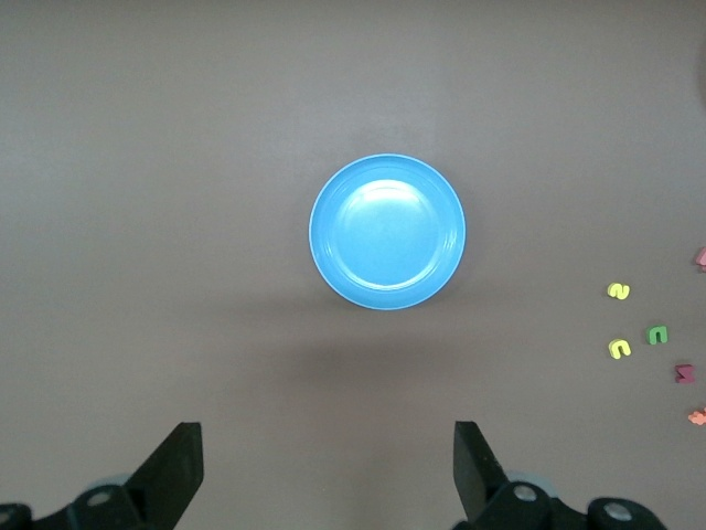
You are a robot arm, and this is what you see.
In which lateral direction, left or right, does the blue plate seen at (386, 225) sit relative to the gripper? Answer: Right.
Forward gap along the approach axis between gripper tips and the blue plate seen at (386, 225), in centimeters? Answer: 40.3 centimeters.
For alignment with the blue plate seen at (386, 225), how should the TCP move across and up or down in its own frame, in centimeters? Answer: 4.9 centimeters to the right / 8.5 centimeters up.
